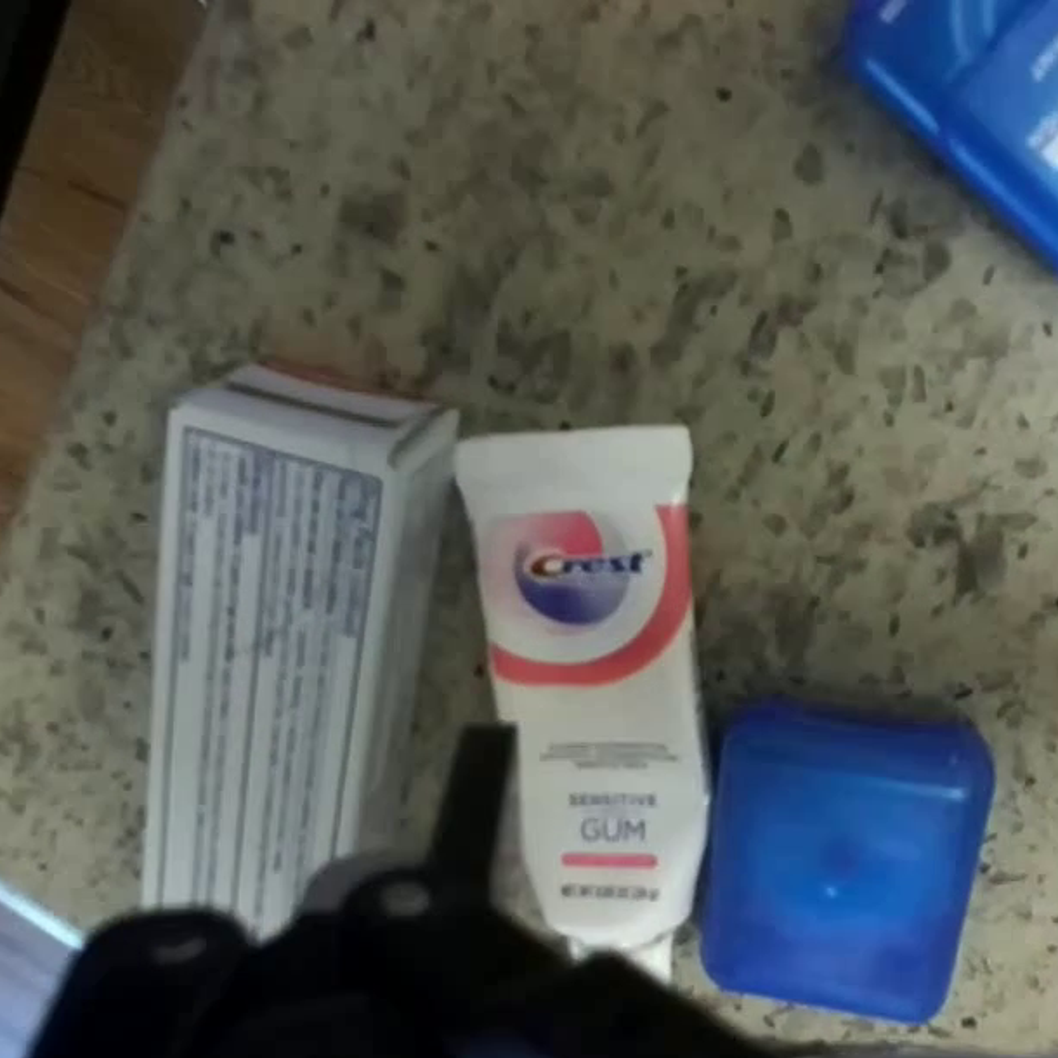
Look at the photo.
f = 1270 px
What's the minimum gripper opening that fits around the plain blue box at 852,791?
4.0 cm

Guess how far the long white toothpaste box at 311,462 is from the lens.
17.0 cm

